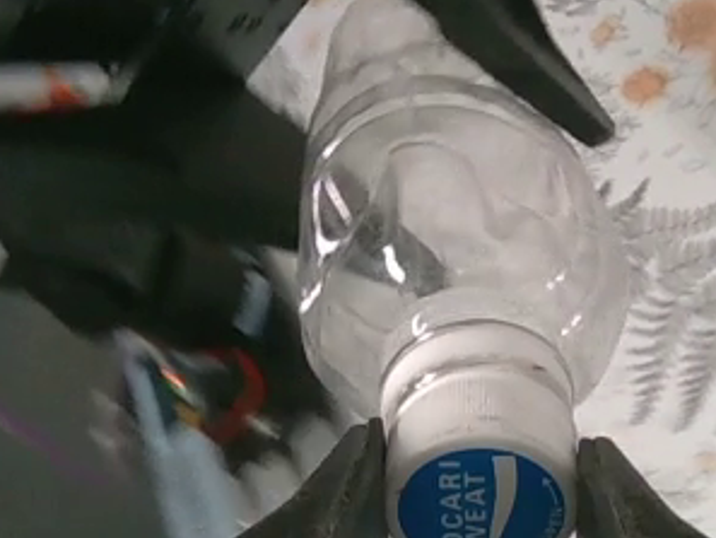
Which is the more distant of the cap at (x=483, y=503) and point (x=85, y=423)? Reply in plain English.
That would be point (x=85, y=423).
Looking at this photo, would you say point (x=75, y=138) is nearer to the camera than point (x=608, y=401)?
Yes.
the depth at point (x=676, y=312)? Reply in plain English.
38.2 centimeters or so.
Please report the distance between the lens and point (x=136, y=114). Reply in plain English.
The depth is 21.3 centimeters.
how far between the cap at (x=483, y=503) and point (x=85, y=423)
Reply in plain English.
~55.2 centimeters
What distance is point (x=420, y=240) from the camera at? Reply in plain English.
The depth is 17.4 centimeters.
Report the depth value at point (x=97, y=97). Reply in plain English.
Estimated at 21.6 centimeters.
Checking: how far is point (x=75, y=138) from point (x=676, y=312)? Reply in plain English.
I get 26.7 centimeters.
